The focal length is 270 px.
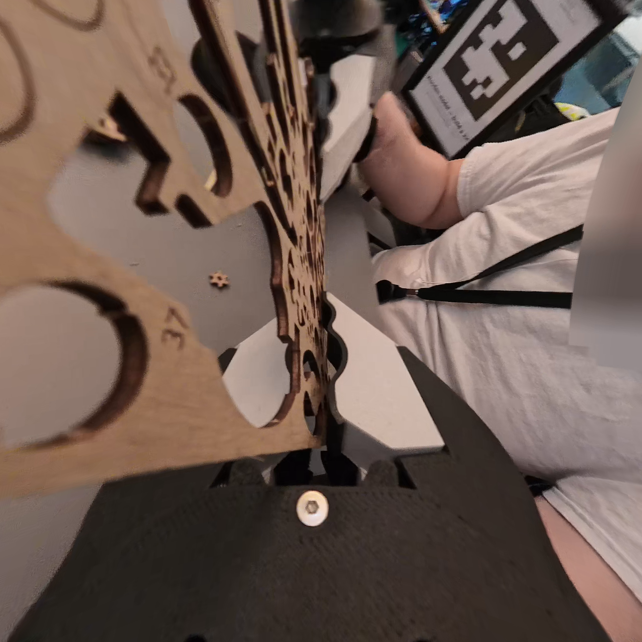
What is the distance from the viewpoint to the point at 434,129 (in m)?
0.646

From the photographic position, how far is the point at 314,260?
12.0cm

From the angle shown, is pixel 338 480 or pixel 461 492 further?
pixel 338 480

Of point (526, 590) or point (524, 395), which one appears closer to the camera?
point (526, 590)

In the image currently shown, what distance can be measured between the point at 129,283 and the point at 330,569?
0.170 ft

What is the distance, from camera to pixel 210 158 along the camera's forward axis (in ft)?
0.711

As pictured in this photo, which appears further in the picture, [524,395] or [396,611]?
[524,395]

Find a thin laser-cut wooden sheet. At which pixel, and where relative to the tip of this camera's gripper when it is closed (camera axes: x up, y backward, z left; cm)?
(104, 215), offset (4.5, 0.1, 12.1)

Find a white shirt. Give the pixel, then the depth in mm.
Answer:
(486,347), 293 mm

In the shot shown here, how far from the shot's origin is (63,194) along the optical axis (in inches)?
5.63

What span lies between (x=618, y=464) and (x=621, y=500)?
0.034 m

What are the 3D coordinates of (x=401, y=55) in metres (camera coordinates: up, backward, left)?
(3.253, -3.302, -0.986)

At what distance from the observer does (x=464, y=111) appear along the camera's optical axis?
23.29 inches

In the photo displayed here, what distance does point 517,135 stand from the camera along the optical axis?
1.130 m

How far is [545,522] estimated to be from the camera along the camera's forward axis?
0.698ft

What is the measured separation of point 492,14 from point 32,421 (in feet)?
2.857

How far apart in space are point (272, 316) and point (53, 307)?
0.113 meters

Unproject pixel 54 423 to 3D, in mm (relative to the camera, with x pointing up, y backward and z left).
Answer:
(-42, -110, 109)

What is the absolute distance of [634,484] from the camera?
0.648 feet
